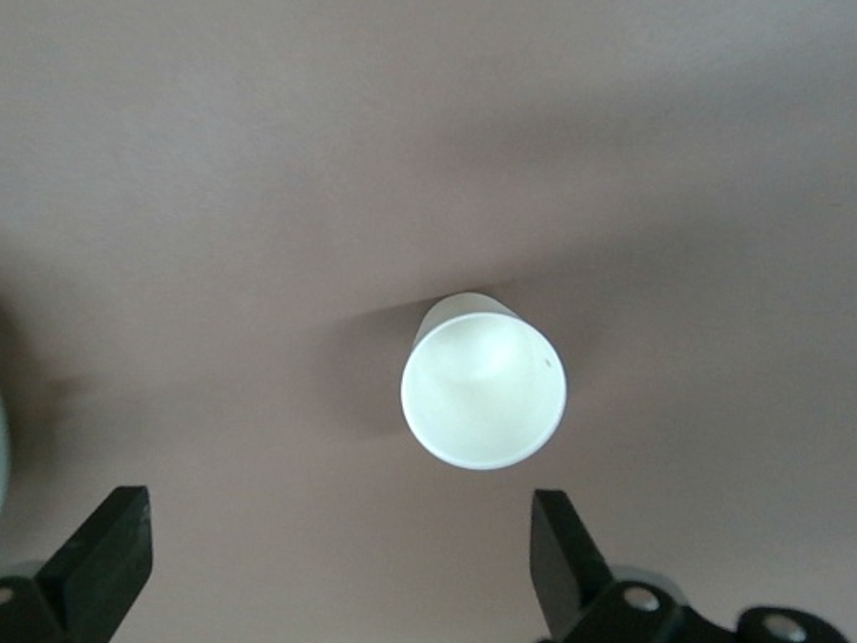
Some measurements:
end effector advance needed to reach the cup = 22.0 centimetres
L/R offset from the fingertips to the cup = 7.2 centimetres to the right
